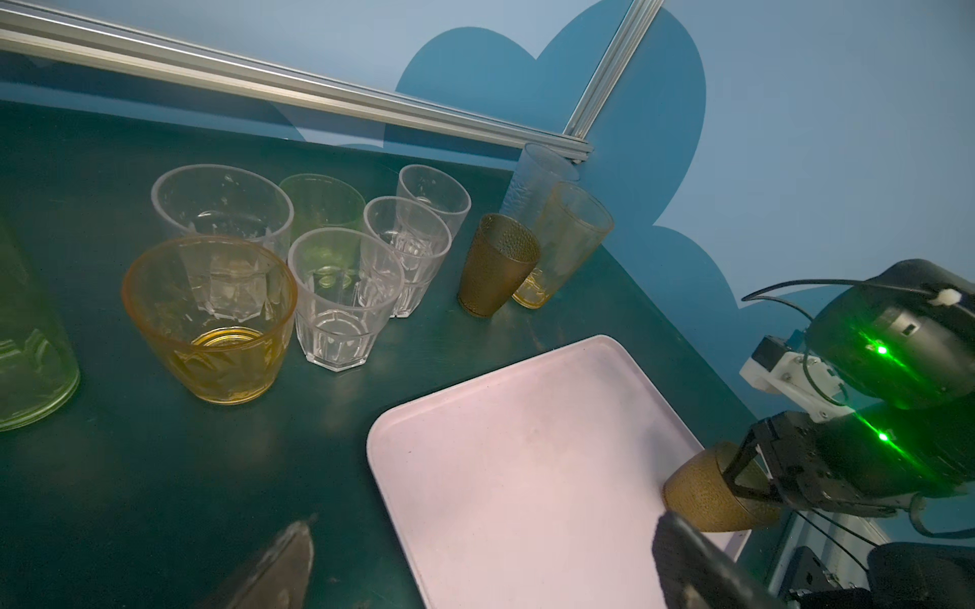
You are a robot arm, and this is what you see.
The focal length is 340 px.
[INFO] gripper lateral delta to the brown dimpled tumbler @ column 502, row 255: Right: 2.1 cm
[INFO] the brown dimpled tumbler @ column 502, row 255 distance from lens: 34.2 cm
